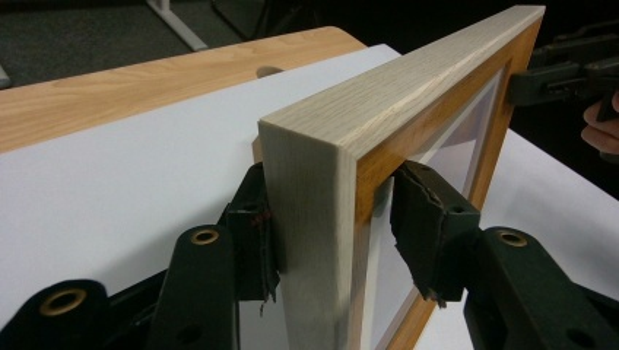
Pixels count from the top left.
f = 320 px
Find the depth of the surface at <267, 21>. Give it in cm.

153.4 cm

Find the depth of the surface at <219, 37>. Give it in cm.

159.6 cm

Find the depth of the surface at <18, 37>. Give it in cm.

119.6 cm

